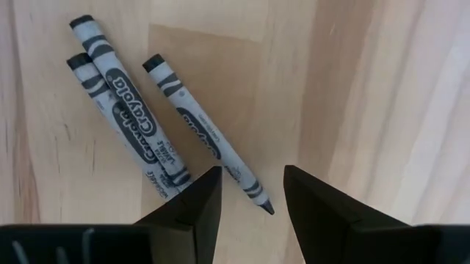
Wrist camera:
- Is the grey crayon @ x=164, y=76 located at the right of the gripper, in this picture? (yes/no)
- no
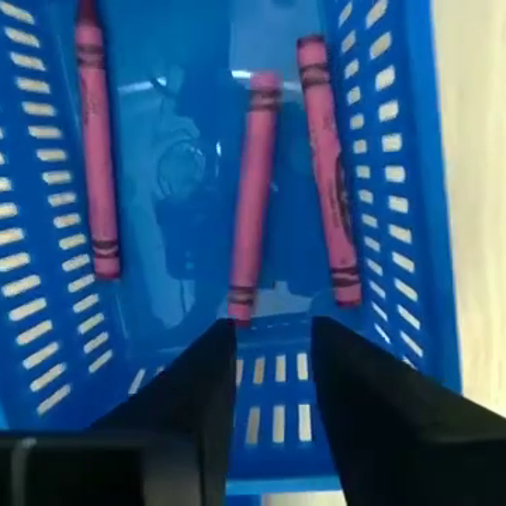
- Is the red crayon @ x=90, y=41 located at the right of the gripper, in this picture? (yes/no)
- no
